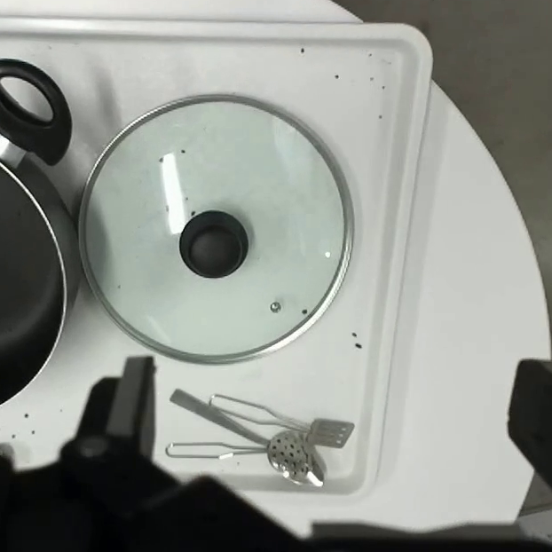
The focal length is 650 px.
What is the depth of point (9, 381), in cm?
58.9
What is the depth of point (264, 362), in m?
0.638
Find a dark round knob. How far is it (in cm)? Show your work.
Location: (212, 240)
Edges: (179, 244), (248, 244)
Apparent span = 248 - 179 = 69 px
Real span ≈ 5.9 cm
Distance from the camera = focal length · real span / apparent span = 650 · 5.9 / 69 = 55.6 cm
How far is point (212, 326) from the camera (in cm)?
62.8
